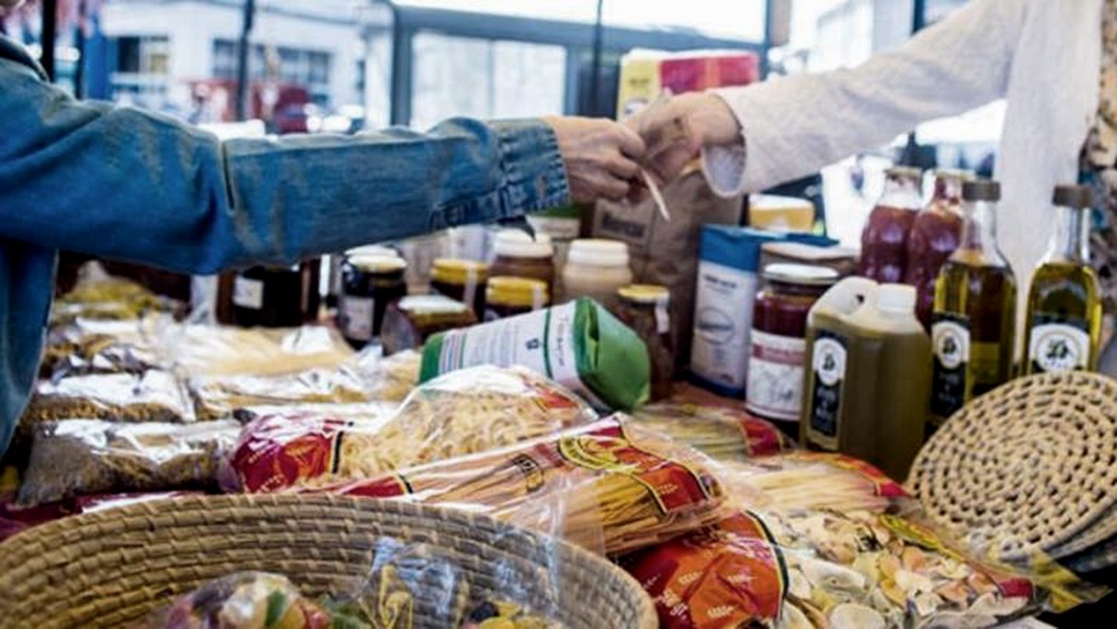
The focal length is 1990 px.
Need to know how long the condiment bottle at <972, 310> is before moving on. Measure in m. Number only. 0.22
What's the real length of the jar with red sauce at <783, 340>, longest dimension? Measure in m. Number only. 0.14
Width of the condiment bottle at <972, 310> please. Measure in m. Number only. 0.07
Before I go further, how long is the green and white package? Measure in m. Number only. 0.19
The plastic bag of pasta at <571, 477> or the green and white package: which one is nearer the camera? plastic bag of pasta
Not the pixel distance, the real one: how far is the plastic bag of pasta at <571, 477> from the green and white package at <554, 352>? Measure in m. Number only. 0.35
